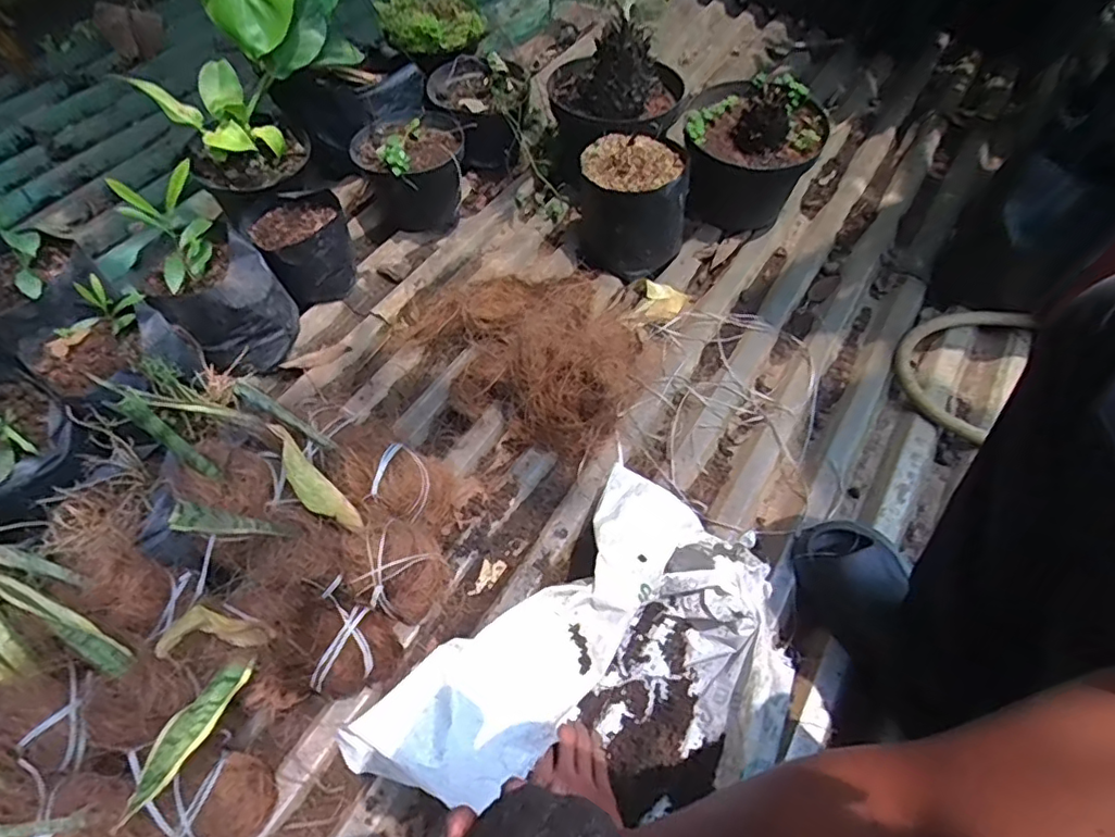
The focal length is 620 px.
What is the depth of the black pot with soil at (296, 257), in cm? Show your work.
Endpoints: (278, 195), (349, 293)
Physical size ≈ 17.7 cm
Size in pixels = √((349 − 278)² + (293 − 195)²) = 121 px
Distance = focal length × physical size / size in pixels = 620 × 17.7 / 121 = 90.7 cm
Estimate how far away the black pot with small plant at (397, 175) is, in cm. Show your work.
Endpoints: (406, 116), (406, 232)
Physical size ≈ 18.7 cm
Size in pixels = 232 − 116 = 116 px
Distance = focal length × physical size / size in pixels = 620 × 18.7 / 116 = 99.9 cm
